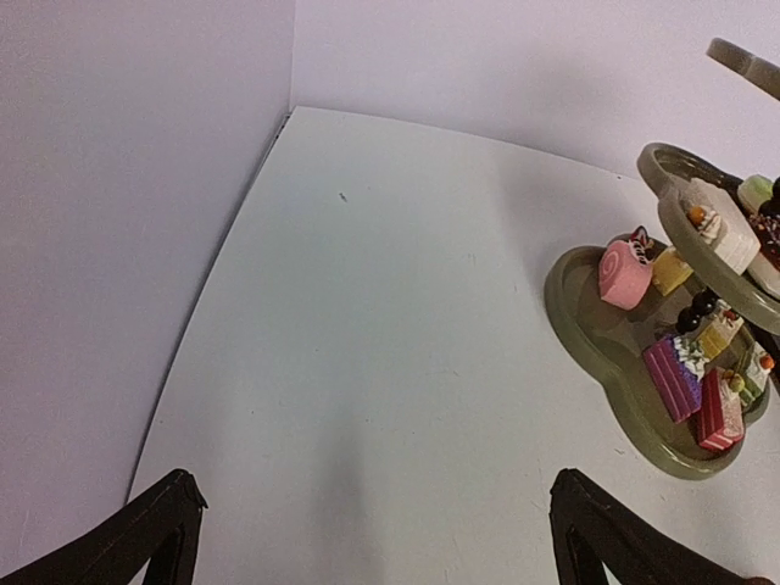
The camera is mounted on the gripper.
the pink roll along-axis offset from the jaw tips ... 9 inches
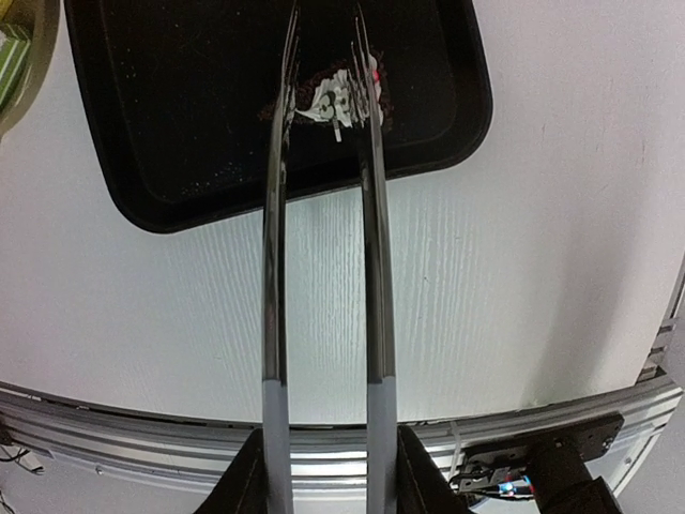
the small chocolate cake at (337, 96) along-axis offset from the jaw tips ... 5 inches
